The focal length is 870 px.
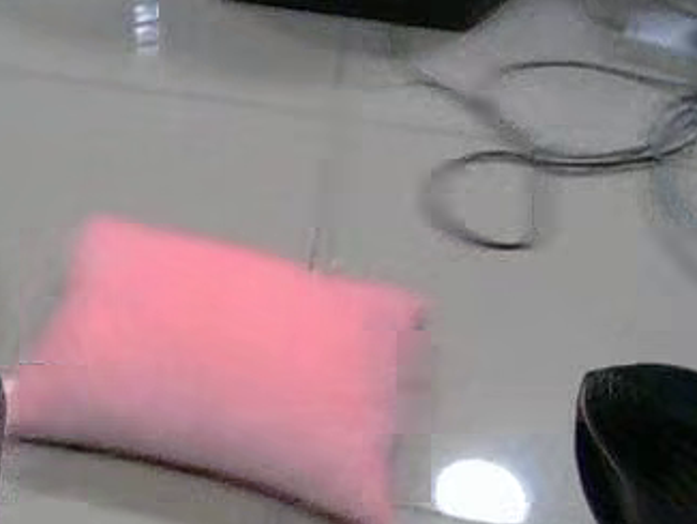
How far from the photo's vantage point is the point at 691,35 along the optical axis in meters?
1.267

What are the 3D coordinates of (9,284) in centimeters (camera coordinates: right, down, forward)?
(-36.9, 2.4, 90.9)

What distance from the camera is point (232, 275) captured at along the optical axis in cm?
83.1

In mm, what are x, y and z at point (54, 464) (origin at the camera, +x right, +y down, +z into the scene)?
(-278, 192, 787)

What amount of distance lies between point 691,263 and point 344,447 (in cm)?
49.6

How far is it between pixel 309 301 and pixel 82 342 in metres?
0.216

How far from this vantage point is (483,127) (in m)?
1.149

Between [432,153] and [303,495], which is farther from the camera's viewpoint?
[432,153]

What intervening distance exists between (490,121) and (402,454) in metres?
0.496

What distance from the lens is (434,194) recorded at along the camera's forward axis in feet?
3.481

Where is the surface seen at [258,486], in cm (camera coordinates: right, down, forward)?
(-8.5, 20.9, 79.7)

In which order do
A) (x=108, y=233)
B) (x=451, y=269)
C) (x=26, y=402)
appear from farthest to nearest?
(x=451, y=269)
(x=108, y=233)
(x=26, y=402)

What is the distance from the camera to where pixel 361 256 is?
0.989 metres

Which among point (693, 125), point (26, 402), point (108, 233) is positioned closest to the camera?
point (26, 402)

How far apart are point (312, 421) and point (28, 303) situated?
0.353m

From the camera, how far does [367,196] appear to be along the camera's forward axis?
3.438 ft

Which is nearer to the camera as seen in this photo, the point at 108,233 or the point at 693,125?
the point at 108,233

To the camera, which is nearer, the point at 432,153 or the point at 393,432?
the point at 393,432

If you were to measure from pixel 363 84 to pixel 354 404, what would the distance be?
1.780ft

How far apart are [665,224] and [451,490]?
439 millimetres

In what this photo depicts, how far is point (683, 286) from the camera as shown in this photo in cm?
100.5

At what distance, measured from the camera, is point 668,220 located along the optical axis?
107.0 cm

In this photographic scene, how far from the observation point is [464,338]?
934 mm
